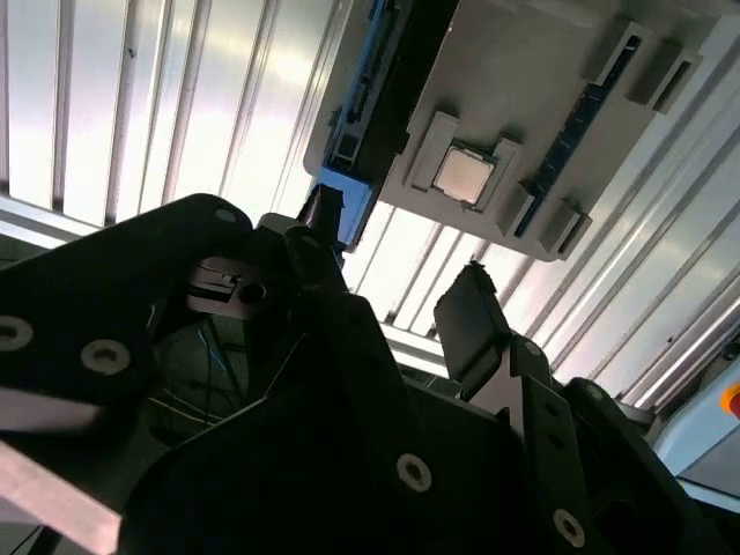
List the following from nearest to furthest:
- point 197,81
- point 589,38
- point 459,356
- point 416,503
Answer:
point 416,503 → point 459,356 → point 589,38 → point 197,81

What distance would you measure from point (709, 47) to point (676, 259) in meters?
0.161

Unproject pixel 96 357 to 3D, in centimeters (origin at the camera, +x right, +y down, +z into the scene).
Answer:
(-3.7, 1.1, 6.2)

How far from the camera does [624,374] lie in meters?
0.442

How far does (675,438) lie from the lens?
42.5 centimetres

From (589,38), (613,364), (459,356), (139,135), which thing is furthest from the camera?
(613,364)

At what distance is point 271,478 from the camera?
62 mm

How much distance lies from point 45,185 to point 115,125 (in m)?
0.084

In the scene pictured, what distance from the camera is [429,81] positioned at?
1.002ft

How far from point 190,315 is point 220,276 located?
10mm

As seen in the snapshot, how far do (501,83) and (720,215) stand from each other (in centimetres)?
21.2

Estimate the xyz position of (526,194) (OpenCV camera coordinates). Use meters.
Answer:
(0.111, -0.057, 0.321)

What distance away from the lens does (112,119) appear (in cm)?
33.4

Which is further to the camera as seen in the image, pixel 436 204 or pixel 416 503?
pixel 436 204

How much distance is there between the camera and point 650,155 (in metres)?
0.335

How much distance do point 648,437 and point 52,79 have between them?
58.5 centimetres

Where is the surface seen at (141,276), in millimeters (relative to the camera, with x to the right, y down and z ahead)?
(-38, 0, 77)

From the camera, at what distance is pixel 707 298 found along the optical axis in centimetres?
39.6

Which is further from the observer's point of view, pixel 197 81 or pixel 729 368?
pixel 729 368

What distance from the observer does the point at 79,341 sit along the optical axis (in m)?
0.063

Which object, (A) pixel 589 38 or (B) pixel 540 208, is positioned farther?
(B) pixel 540 208

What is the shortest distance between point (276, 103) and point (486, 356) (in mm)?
267

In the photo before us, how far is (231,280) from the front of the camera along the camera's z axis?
0.324 ft
